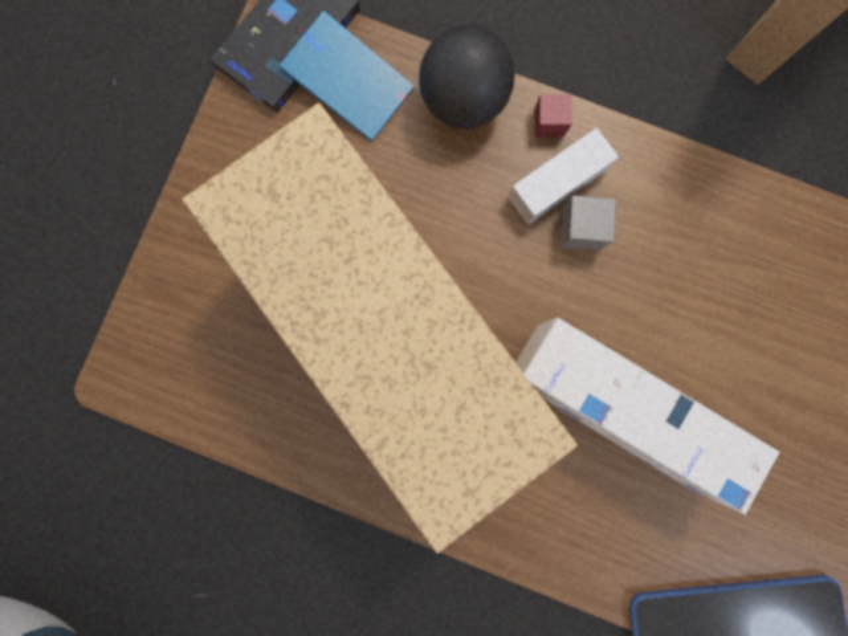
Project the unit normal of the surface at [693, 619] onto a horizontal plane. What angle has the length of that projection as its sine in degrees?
0°
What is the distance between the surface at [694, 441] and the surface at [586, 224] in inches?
6.1 inches
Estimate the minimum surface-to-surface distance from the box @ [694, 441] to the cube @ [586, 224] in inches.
2.4 inches
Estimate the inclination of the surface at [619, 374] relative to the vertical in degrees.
90°
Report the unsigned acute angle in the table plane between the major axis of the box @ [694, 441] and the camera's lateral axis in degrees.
32°
